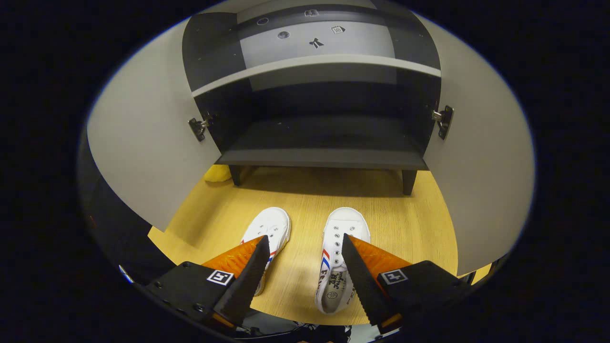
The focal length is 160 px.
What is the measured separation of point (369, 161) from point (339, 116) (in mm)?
260

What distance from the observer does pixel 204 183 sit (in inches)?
17.08

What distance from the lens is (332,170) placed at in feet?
1.36

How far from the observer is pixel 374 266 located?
83 mm

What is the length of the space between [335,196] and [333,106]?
0.35m

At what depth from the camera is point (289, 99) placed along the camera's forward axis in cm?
47.7

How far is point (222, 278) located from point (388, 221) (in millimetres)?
313

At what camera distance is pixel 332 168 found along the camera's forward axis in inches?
16.50

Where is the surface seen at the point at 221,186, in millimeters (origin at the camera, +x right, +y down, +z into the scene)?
(-255, 38, 415)

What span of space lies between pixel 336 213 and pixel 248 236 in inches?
6.77

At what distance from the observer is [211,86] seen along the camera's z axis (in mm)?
200

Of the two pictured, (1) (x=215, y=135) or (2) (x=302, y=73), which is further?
(2) (x=302, y=73)

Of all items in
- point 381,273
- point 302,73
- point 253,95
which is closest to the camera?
point 381,273

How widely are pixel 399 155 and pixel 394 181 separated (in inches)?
5.30

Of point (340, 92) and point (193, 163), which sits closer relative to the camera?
point (193, 163)

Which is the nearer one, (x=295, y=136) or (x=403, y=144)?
(x=403, y=144)

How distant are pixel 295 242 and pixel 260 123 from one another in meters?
0.42

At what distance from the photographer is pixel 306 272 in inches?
8.62

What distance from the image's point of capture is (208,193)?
39.6cm

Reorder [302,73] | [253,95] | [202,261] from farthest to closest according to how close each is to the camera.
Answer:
[253,95]
[302,73]
[202,261]

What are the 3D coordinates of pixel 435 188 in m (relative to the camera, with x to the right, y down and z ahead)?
(0.366, 0.042, 0.308)

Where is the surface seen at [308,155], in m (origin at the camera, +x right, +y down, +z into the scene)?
(0.006, -0.042, 0.288)

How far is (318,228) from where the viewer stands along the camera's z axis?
0.948 ft
